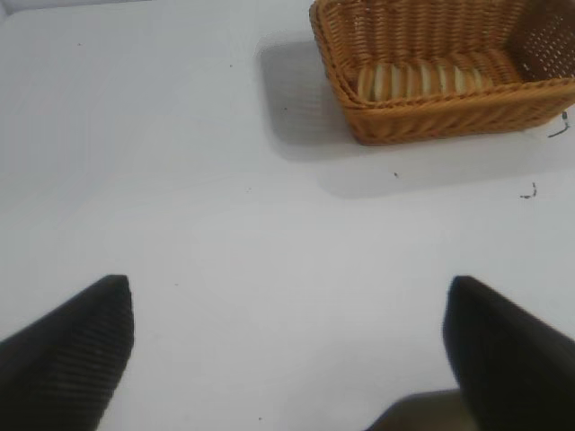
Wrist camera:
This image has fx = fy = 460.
1. For this image, determine the depth of the basket near x=448, y=116. Answer in a sentence.
Seen from the camera, the basket near x=448, y=116 lies at a depth of 15.7 in.
2. What is the distance between the long bread near x=422, y=79 and the basket near x=448, y=116, measured point to point? Answer in a sentence.
The direct distance between the long bread near x=422, y=79 and the basket near x=448, y=116 works out to 4.4 in.
3. What's the spatial distance between point x=279, y=30 and point x=230, y=24? Answer in a sentence.
Between point x=279, y=30 and point x=230, y=24, the distance is 2.4 in.
4. Give me the range from the camera to the long bread near x=422, y=79. Answer in a sentence.
The long bread near x=422, y=79 has a depth from the camera of 19.4 in.
5. Find the distance between point x=550, y=136 and the camera. Answer in a sentence.
The distance from the camera to point x=550, y=136 is 17.9 in.
6. Measure the straight-line distance from point x=303, y=95 to point x=550, y=136. Answer in a sentence.
A straight line from point x=303, y=95 to point x=550, y=136 would be 9.7 in long.
